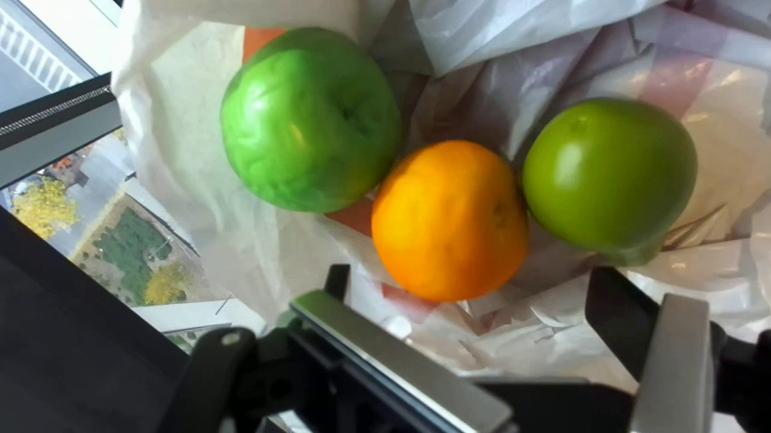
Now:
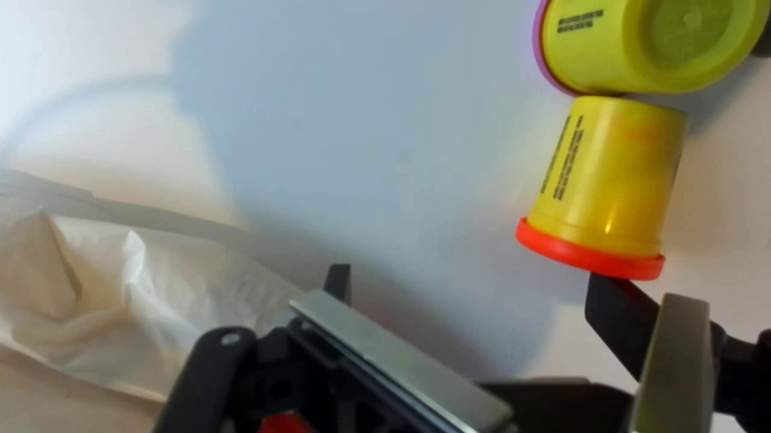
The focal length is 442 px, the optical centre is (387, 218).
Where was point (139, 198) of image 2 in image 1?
out of view
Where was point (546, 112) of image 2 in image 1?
out of view
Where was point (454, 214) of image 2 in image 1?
out of view
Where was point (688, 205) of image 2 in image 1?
out of view
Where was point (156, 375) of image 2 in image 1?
out of view
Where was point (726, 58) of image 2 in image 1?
out of view
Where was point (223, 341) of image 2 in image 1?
on the gripper
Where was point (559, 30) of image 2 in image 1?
out of view
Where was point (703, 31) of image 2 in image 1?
out of view
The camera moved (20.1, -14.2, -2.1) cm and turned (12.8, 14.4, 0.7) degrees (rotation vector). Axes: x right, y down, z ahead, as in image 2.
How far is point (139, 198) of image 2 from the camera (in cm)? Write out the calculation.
In image 1: out of view, so can't triangulate
Depth by eye ≈ 19.8 cm
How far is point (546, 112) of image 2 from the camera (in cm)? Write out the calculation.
In image 1: out of view, so can't triangulate
Depth by eye ≈ 17.8 cm
